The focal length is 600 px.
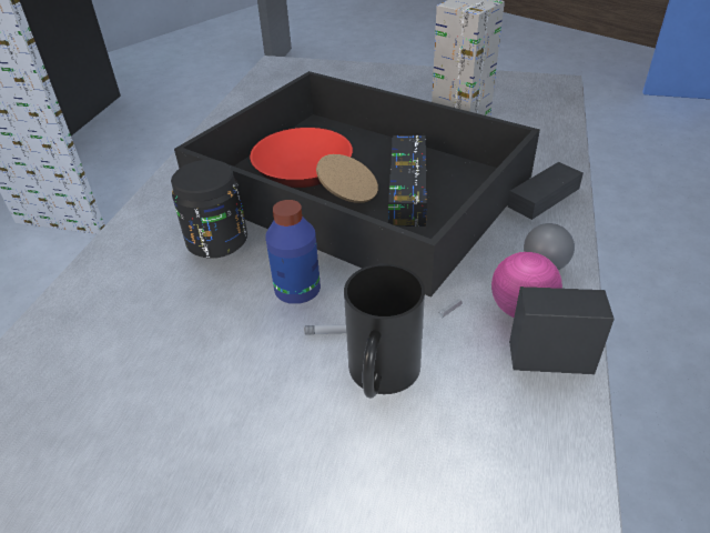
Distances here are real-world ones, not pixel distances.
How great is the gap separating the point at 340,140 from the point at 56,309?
0.450 metres

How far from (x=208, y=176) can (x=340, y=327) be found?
9.55 inches

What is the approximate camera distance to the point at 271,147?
2.956 ft

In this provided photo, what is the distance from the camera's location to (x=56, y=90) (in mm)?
2499

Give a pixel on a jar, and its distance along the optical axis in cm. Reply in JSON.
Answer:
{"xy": [209, 208], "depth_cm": 69.4}

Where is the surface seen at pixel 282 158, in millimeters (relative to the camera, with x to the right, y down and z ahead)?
(-110, -164, 906)

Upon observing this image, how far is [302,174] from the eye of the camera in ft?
2.878

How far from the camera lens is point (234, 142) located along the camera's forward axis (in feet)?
2.934

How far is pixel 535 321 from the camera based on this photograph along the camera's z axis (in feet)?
1.803

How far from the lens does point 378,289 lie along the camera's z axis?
0.585 m

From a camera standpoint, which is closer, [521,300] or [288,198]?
[521,300]

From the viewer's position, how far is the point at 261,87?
1134mm

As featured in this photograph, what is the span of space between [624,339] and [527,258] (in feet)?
3.832

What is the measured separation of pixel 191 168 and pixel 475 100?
43.6 cm

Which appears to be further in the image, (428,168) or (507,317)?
(428,168)

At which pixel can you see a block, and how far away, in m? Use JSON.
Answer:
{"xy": [545, 190], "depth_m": 0.790}

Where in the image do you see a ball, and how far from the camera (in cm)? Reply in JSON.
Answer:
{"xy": [550, 243], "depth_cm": 66.9}

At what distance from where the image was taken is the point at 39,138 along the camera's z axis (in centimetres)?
184.7

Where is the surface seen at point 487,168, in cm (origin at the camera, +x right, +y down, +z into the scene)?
(19.5, -14.5, 88.1)

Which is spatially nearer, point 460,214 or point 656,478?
point 460,214
